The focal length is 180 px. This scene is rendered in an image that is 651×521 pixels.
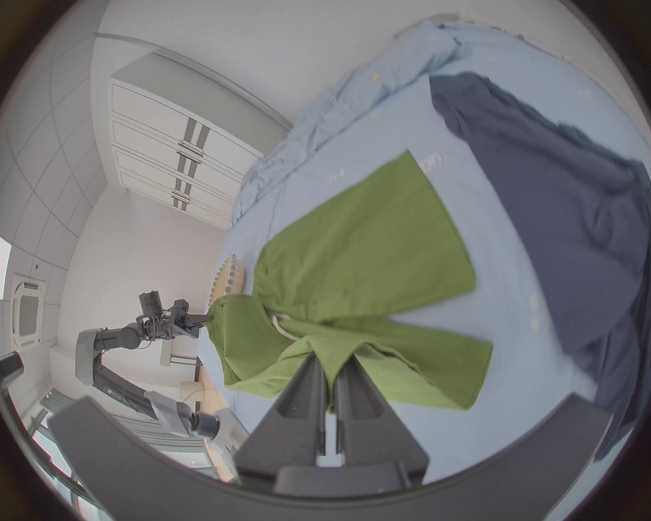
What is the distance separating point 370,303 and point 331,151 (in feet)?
1.538

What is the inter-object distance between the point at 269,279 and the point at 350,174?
0.320m

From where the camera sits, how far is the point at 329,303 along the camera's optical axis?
0.275 metres

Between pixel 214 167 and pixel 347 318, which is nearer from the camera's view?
pixel 347 318

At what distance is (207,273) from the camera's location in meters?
2.731

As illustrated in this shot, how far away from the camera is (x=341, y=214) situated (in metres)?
0.337

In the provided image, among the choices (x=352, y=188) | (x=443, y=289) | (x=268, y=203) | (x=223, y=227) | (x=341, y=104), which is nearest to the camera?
(x=443, y=289)

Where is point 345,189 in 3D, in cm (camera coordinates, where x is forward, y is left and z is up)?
(36.7, -4.4, 15.7)

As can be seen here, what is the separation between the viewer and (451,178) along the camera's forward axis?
20.5 centimetres

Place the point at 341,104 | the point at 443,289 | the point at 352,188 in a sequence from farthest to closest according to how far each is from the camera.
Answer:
the point at 341,104 > the point at 352,188 > the point at 443,289

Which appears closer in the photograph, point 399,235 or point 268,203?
point 399,235

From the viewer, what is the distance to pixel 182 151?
1.082 meters

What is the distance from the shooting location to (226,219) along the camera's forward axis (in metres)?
2.142

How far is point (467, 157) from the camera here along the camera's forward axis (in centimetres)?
19.1

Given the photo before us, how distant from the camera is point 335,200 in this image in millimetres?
377

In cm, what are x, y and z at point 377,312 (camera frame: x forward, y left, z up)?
(21.8, -6.8, -6.7)

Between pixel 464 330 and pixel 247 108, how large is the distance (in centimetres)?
187.0

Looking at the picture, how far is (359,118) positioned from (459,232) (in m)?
0.480

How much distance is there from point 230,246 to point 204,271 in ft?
7.433

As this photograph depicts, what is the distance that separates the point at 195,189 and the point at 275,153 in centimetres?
138.3

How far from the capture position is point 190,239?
8.234ft

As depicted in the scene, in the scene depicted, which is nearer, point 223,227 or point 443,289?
point 443,289

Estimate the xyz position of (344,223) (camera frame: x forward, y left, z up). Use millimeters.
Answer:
(316, -36, 69)
